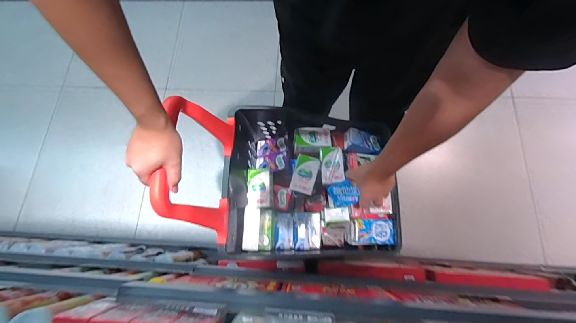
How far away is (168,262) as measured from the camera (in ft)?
2.693

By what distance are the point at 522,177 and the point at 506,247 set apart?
483 millimetres

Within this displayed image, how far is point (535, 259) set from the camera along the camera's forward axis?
1.185 meters

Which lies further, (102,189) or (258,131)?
(102,189)

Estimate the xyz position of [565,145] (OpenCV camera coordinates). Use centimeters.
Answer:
(160.9, -9.0, 154.0)

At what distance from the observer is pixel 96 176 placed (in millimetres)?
1442

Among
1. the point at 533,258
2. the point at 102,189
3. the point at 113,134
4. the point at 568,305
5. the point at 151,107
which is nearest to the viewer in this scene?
the point at 151,107

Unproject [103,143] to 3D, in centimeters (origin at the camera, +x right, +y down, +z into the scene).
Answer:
(-106.9, -10.2, 154.2)

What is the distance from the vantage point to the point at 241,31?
166.4 centimetres

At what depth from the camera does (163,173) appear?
0.436m

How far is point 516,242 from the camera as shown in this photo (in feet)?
4.202

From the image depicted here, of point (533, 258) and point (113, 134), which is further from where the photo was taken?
point (113, 134)

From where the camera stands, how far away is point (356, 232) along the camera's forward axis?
0.741m

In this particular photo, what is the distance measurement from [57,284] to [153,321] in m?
0.297

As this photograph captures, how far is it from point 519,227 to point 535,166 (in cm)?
45.0

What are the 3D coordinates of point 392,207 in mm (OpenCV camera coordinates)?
(294, 131, 749)

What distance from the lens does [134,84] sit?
1.096 feet

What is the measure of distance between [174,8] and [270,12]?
60.3 centimetres

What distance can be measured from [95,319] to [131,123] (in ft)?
5.213

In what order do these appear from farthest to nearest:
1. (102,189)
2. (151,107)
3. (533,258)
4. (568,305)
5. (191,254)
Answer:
1. (102,189)
2. (533,258)
3. (191,254)
4. (568,305)
5. (151,107)

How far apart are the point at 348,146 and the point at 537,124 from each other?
155.8 centimetres

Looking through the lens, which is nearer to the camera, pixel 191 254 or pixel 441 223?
pixel 191 254

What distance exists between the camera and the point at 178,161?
42.9 centimetres
